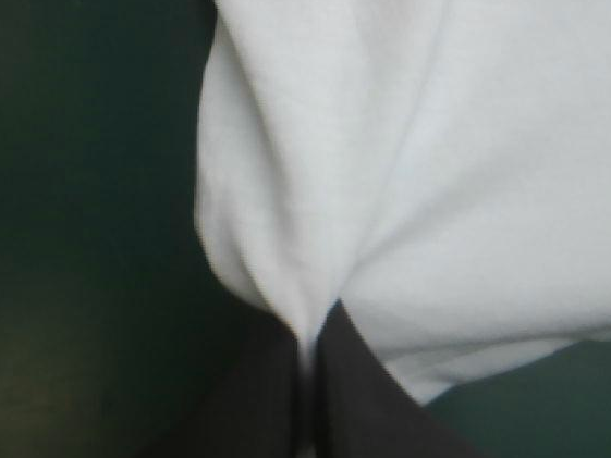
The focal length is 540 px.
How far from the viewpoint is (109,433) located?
0.524 feet

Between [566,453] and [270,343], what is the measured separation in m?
0.115

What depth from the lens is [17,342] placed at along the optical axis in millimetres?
162

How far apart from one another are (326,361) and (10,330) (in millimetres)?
115

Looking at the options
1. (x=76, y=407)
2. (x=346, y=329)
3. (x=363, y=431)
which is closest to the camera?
(x=363, y=431)

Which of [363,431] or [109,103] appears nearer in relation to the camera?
[363,431]

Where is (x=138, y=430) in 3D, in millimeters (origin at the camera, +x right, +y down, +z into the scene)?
(-48, 58, 162)

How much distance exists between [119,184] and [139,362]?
5.4 centimetres

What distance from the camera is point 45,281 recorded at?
16.4 cm

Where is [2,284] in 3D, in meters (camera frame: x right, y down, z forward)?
(-0.090, 0.016, 0.163)

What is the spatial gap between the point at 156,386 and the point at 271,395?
9.3cm

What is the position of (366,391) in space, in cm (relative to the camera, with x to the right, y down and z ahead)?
(0.9, 2.4, 8.1)

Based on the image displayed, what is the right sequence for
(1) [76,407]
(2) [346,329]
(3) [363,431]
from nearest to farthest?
(3) [363,431]
(2) [346,329]
(1) [76,407]

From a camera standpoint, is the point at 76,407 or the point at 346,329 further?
the point at 76,407

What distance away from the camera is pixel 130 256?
16.5 cm

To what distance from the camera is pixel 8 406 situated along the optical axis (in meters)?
0.159

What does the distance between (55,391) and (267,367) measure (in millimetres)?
101

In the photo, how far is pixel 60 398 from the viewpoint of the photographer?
0.526 ft

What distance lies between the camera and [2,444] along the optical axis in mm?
158

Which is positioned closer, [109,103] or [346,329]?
[346,329]

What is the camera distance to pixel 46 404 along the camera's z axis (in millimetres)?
160

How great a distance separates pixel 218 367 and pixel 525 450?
92mm

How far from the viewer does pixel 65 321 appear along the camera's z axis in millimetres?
163
